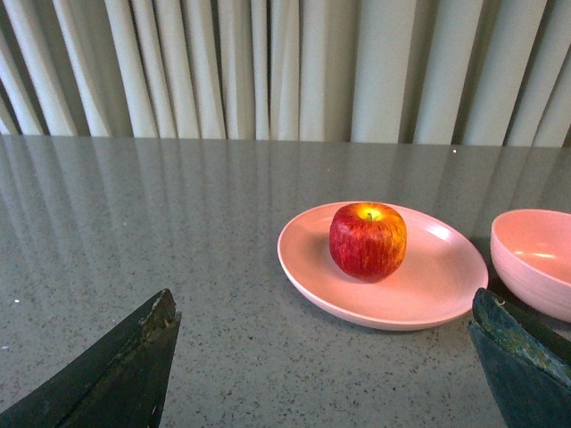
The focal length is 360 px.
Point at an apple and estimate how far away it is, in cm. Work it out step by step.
Location: (368, 242)
Edge pixels: (368, 202), (368, 282)
Size in pixels = 282 - 202 = 80 px
Actual size ≈ 7.2 cm
Distance from the camera = focal length * actual size / size in pixels = 360 * 7.2 / 80 = 32.4 cm
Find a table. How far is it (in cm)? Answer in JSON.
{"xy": [178, 267], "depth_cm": 36.0}
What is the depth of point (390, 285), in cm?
33.1
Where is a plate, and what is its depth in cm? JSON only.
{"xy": [437, 276], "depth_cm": 34.0}
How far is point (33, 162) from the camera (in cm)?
61.3
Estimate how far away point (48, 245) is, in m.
0.390
